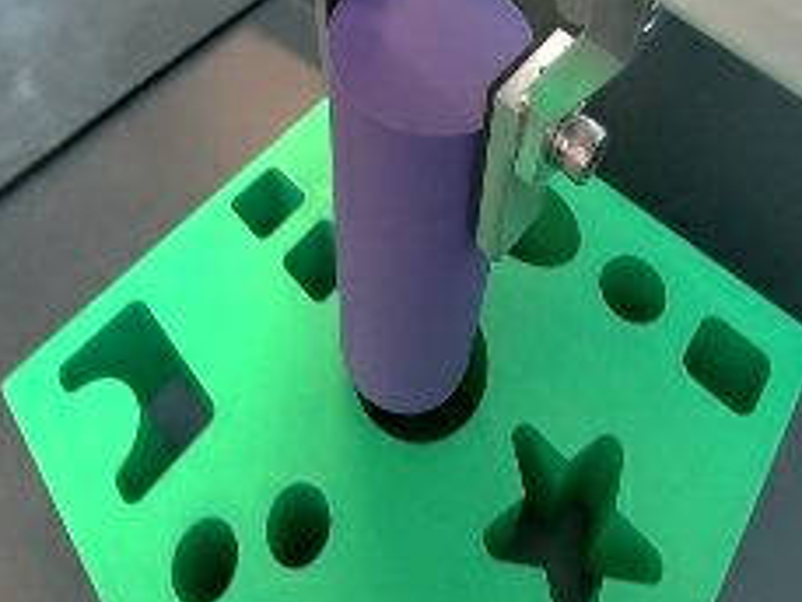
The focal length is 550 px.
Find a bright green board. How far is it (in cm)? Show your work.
Position in the image: (632, 379)
Opposite edges: (45, 347), (737, 539)
Apparent span = √((737 − 45)² + (539 − 347)²) = 718 px
Actual span ≈ 26.2 cm
Distance from the camera = focal length × actual span / apparent span = 550 × 26.2 / 718 = 20.1 cm
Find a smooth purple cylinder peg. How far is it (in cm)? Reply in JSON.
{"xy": [415, 50], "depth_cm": 13.0}
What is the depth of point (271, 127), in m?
0.36
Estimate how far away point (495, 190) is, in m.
0.13
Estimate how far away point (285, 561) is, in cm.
20.2
